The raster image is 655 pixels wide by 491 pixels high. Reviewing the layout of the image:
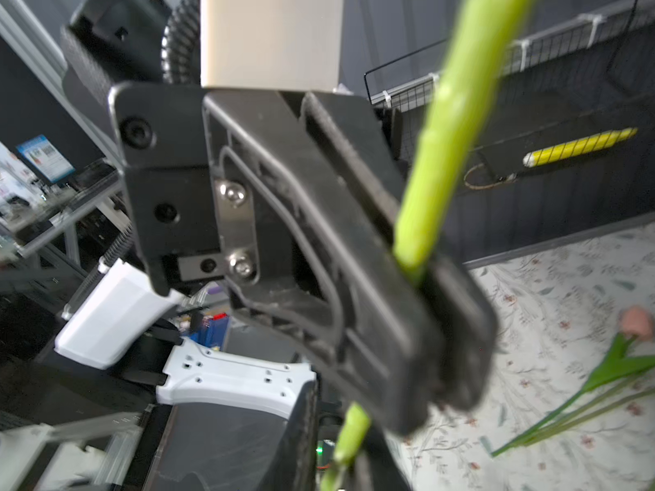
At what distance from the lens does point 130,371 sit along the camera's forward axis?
12.70 inches

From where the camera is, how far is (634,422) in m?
0.36

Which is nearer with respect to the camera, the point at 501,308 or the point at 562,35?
the point at 562,35

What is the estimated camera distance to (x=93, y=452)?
0.62m

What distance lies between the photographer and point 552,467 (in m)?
0.36

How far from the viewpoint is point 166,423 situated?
606mm

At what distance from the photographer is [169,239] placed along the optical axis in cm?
9.7

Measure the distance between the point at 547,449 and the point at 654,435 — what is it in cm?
12.6

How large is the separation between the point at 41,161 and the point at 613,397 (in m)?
1.02

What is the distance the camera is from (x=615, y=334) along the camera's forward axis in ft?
1.42

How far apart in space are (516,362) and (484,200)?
29.5cm

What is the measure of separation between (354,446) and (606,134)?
1.526ft

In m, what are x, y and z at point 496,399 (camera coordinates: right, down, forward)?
(0.268, 0.228, 0.433)

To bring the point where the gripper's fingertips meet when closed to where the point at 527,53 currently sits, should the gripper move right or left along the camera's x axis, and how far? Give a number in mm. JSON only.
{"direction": "right", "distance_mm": 287}

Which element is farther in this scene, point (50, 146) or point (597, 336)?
point (50, 146)

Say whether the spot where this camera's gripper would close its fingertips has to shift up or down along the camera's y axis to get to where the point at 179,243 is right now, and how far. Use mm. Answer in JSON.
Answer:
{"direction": "up", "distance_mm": 49}

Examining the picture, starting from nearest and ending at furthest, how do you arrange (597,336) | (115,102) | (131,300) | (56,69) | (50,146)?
(115,102), (131,300), (56,69), (597,336), (50,146)

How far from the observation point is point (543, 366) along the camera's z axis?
1.446 feet

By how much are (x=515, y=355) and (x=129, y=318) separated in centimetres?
55.5

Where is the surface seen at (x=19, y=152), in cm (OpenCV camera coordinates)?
(-55.8, -15.8, 50.8)

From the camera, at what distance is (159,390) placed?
336 mm

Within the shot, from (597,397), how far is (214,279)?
0.55 meters

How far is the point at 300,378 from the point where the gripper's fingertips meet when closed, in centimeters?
32.5

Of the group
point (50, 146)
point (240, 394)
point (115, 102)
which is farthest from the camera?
point (50, 146)

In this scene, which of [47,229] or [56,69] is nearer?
[56,69]

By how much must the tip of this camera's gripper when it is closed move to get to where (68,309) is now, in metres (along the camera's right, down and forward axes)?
(-0.260, 0.011, 0.187)

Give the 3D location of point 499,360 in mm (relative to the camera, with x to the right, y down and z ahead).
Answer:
(295, 184, 468)
